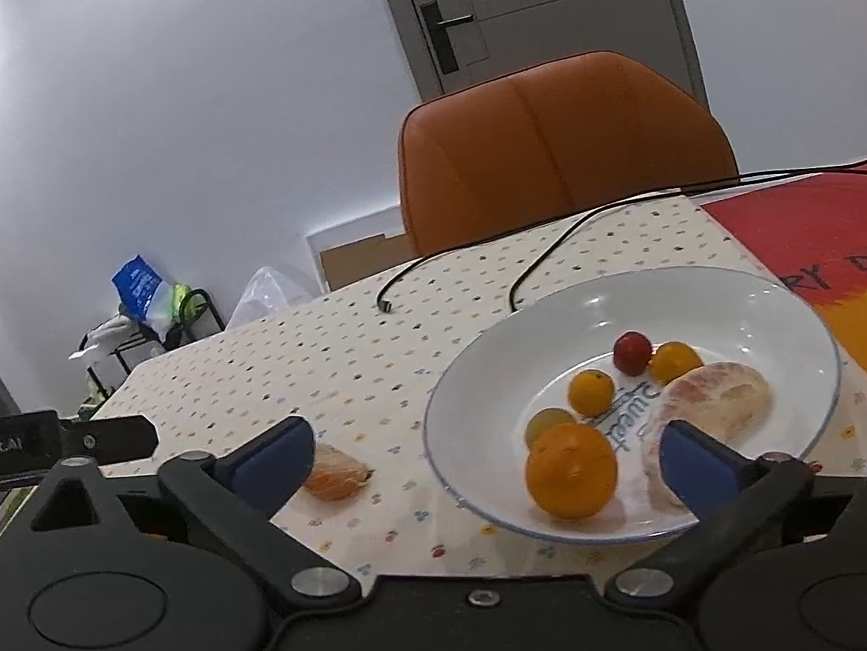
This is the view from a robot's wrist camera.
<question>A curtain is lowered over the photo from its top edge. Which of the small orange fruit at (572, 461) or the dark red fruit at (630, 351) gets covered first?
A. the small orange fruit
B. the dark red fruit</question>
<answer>B</answer>
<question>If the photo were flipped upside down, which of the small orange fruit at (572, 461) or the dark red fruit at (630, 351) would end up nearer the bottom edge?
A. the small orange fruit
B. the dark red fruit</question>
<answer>B</answer>
